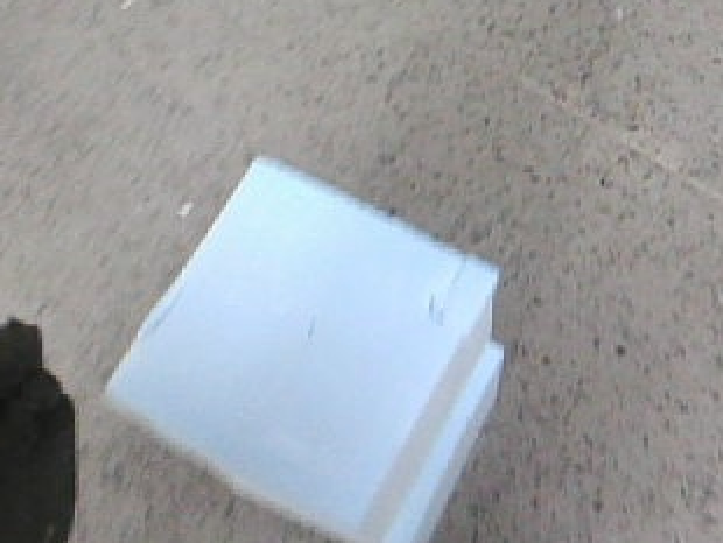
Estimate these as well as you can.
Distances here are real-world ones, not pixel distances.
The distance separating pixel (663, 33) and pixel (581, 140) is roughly 5.0 centimeters.
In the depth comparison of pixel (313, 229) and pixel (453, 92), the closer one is pixel (313, 229).
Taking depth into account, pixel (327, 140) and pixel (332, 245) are 14.4 centimeters apart.
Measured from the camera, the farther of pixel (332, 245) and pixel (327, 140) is pixel (327, 140).
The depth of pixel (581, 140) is 37.4 centimeters.
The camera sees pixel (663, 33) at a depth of 38.3 centimeters.
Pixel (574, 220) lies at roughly 36.6 centimeters from the camera.
